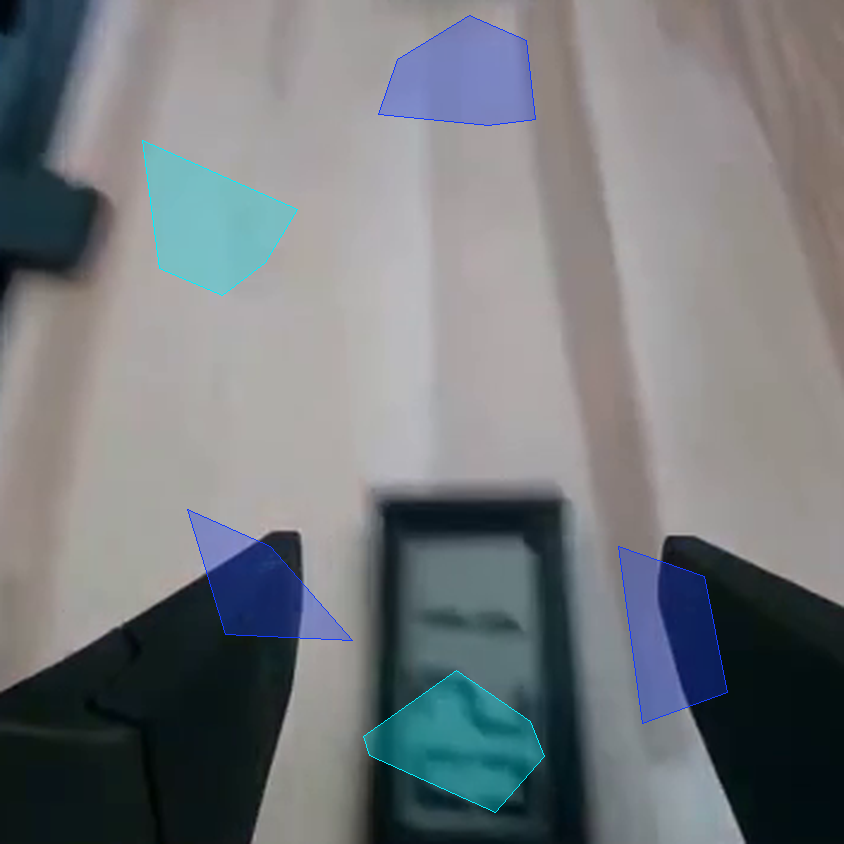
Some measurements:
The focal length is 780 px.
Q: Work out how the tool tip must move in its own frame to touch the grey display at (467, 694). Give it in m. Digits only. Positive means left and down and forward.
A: (+0.00, +0.03, +0.01)
